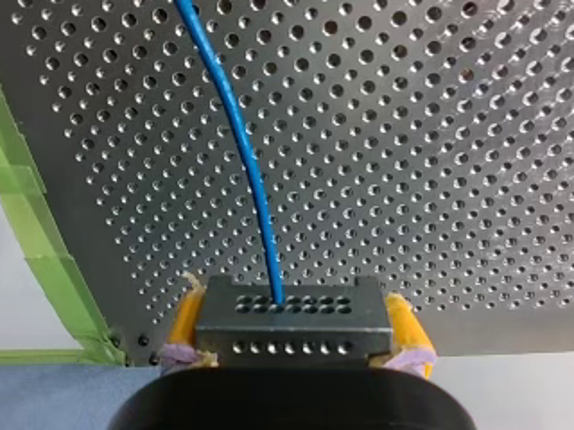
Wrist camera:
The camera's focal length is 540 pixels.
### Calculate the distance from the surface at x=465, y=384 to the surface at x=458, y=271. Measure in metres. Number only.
0.187

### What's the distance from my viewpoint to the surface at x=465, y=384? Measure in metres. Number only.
0.563

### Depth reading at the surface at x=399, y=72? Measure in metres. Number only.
0.341

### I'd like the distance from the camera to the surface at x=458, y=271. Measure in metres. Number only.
0.439

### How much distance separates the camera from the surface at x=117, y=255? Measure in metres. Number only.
0.457

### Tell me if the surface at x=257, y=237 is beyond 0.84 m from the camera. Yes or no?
no

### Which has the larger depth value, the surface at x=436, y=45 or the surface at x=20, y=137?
surface at x=20, y=137

